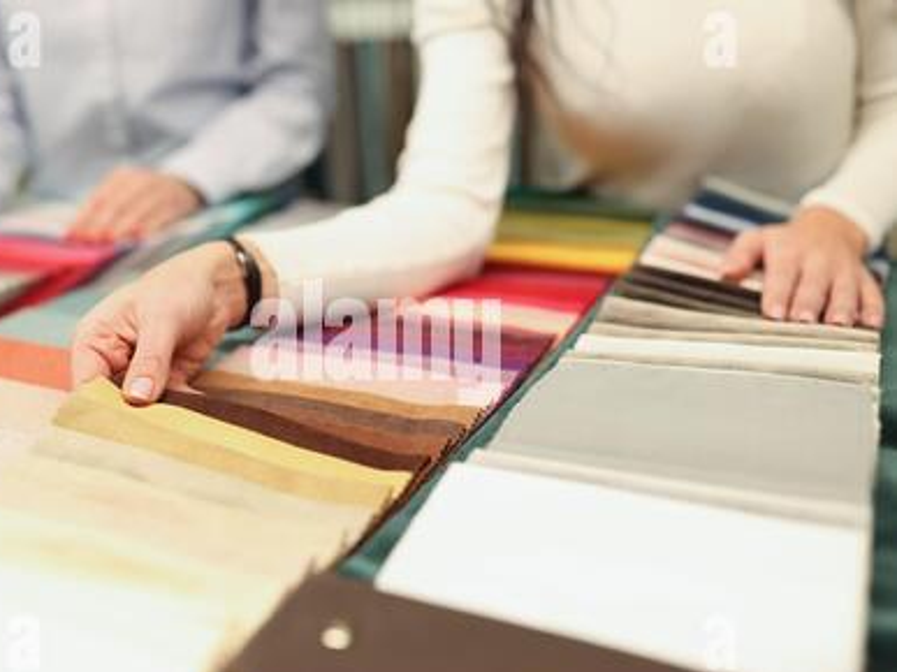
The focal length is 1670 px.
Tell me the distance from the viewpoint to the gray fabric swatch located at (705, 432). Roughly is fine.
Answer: 0.87 m.
